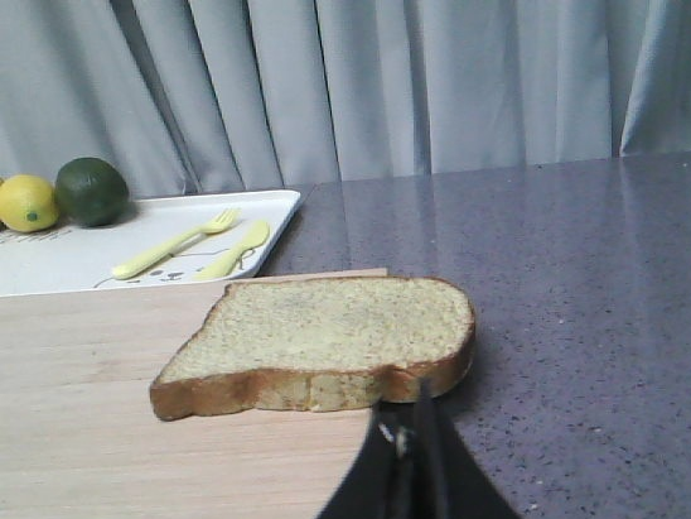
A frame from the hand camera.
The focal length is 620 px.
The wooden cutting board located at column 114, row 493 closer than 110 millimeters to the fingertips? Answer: No.
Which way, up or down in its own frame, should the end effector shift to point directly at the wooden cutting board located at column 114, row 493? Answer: Down.
